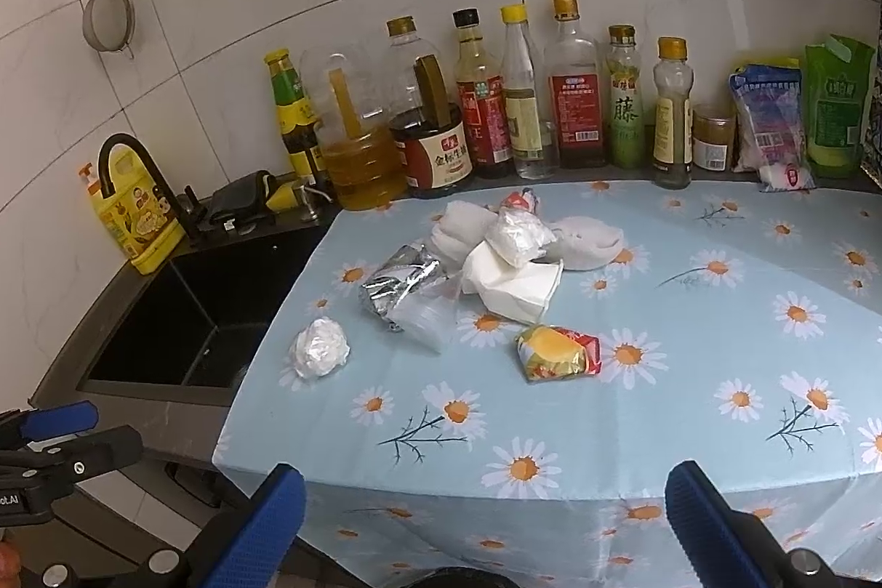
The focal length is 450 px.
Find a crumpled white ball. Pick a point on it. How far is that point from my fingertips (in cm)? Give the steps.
Where the fingertips would meet: at (485, 469), depth ~ 12.9 cm
Crumpled white ball: at (320, 346), depth ~ 38.8 cm
Forward = object depth - fingertip depth = 38.8 - 12.9 = 25.9 cm
Right of the fingertips ~ -14.8 cm
Down from the fingertips ~ -3.7 cm
Total distance = sqrt(forward**2 + right**2 + down**2) = sqrt(25.9**2 + (-14.8)**2 + (-3.7)**2) = 30.1 cm
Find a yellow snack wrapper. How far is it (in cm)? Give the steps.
Position in the image: (557, 355)
Edges: (517, 355), (599, 347)
Apparent span = sqrt((599 - 517)**2 + (355 - 347)**2) = 82 px
Real span ~ 6.7 cm
Depth = focal length * real span / apparent span = 450 * 6.7 / 82 = 36.8 cm
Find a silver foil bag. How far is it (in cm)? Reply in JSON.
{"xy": [401, 287], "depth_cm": 40.6}
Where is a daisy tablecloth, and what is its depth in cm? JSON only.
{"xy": [707, 418], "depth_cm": 30.8}
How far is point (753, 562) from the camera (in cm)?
6.6
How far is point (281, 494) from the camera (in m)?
0.095
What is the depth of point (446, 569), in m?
0.567
